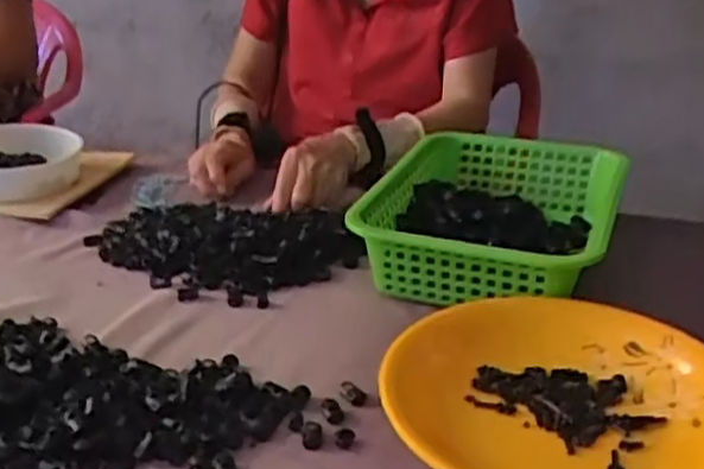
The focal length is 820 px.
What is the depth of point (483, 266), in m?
0.759
